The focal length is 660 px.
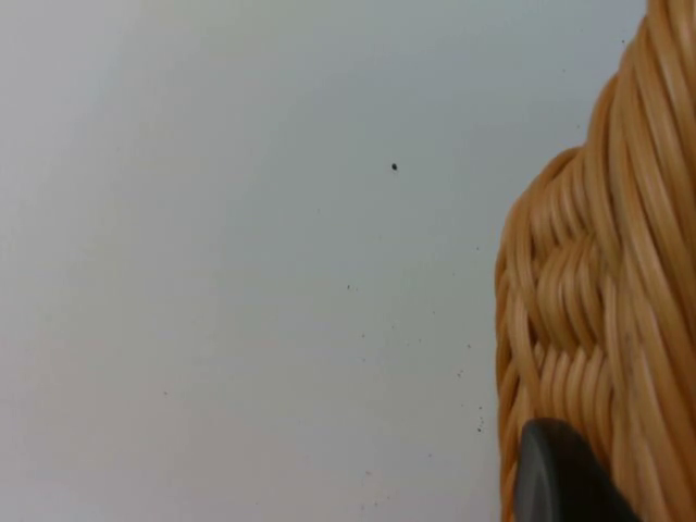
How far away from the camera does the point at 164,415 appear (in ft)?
0.687

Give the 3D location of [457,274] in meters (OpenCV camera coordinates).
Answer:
(0.041, 0.001, 0.260)

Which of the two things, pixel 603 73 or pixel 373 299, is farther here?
pixel 603 73

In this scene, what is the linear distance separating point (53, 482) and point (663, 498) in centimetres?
16.1

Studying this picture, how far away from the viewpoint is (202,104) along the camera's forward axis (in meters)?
0.236

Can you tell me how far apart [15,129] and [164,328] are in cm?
7.6

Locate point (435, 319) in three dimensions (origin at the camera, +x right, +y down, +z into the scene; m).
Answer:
(0.032, 0.017, 0.251)

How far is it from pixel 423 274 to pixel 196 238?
3.43 inches

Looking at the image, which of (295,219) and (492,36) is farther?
(492,36)

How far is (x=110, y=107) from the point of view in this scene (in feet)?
0.727

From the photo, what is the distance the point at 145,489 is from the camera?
0.203m

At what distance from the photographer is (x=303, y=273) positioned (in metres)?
0.239

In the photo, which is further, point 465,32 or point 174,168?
point 465,32

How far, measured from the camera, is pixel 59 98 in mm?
215

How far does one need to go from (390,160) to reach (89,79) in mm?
112

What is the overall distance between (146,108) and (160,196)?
31 mm

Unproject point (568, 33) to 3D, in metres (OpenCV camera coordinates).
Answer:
(0.104, -0.116, 0.324)

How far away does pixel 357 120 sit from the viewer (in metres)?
0.262

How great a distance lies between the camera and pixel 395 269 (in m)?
0.254

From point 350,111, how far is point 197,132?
0.062 m

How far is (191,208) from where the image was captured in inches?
8.91
